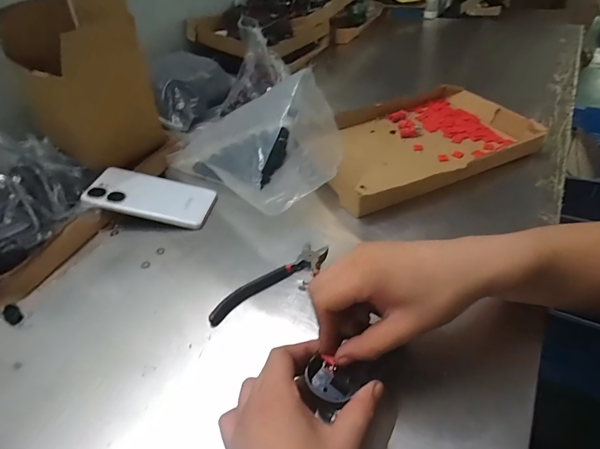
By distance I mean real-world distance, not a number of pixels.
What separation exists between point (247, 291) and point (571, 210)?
1441 millimetres

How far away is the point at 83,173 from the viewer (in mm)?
529

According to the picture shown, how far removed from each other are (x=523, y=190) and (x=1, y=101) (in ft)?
2.427

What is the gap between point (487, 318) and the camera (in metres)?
0.398

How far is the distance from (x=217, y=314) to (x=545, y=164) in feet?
1.606

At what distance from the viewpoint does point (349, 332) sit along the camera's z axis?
30.2 centimetres

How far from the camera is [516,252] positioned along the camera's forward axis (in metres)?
0.286

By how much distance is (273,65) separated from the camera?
25.52 inches

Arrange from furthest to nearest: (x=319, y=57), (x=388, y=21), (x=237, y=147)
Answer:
1. (x=388, y=21)
2. (x=319, y=57)
3. (x=237, y=147)

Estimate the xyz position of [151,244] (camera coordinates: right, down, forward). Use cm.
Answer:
(-19.5, 2.6, 48.5)

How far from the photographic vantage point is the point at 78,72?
21.41 inches

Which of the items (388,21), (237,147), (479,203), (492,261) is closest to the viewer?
(492,261)

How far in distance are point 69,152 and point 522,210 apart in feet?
2.217

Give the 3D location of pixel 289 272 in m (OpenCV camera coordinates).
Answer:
(-0.012, 0.054, 0.413)

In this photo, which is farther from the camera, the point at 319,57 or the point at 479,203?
the point at 319,57

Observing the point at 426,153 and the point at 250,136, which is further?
the point at 250,136

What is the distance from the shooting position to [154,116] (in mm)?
604

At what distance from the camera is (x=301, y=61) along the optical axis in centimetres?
87.3

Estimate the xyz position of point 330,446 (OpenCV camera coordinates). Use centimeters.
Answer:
(1.9, 13.7, 22.9)

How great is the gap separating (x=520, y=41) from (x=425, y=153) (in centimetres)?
86.5

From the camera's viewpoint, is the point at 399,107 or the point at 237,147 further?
the point at 399,107

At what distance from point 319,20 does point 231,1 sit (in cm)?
25.4

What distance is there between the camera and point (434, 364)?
0.372 metres
